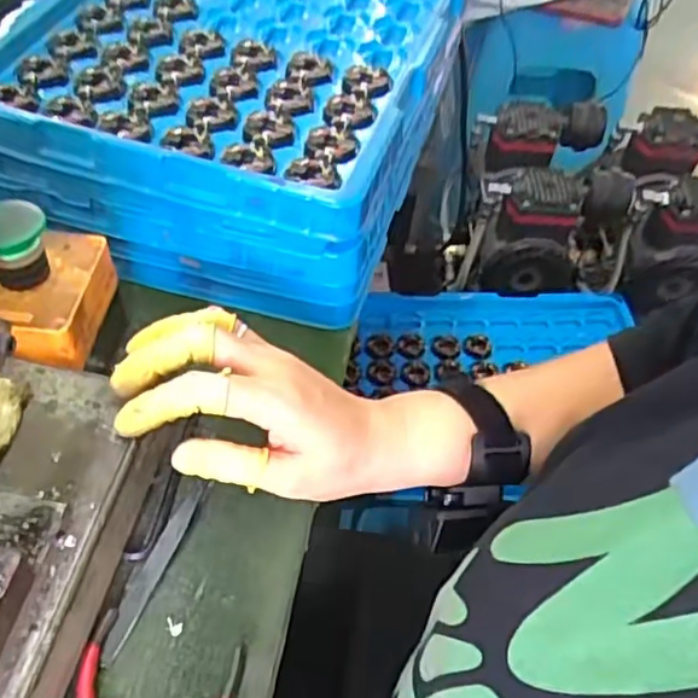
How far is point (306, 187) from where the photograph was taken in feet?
1.275

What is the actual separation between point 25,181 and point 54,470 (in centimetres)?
21.0

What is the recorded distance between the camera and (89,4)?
20.53 inches

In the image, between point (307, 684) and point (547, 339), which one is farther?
point (547, 339)

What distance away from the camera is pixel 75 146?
41.0 centimetres

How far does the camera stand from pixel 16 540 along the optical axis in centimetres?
27.4

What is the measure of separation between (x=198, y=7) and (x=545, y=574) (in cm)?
47.7

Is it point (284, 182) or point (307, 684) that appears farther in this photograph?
point (307, 684)

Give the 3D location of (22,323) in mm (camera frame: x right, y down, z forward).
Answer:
(-169, -13, 351)

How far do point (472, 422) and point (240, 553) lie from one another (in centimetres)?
14.2

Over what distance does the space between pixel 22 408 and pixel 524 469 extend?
26.7 cm

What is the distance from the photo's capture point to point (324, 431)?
1.109ft

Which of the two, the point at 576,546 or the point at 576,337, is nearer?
the point at 576,546

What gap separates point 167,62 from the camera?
19.02 inches

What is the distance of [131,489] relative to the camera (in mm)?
323

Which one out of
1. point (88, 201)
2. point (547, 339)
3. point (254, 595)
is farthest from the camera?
point (547, 339)

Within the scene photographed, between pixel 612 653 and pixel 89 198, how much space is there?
1.223ft

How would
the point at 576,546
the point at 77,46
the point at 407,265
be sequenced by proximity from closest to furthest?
the point at 576,546 < the point at 77,46 < the point at 407,265

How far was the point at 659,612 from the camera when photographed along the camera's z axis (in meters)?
0.205

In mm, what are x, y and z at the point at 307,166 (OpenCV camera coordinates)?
(-26, -103, 419)

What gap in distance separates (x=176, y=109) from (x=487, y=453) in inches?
11.19

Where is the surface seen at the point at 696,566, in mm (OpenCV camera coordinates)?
(99, 63, 204)

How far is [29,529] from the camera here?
27.3 cm
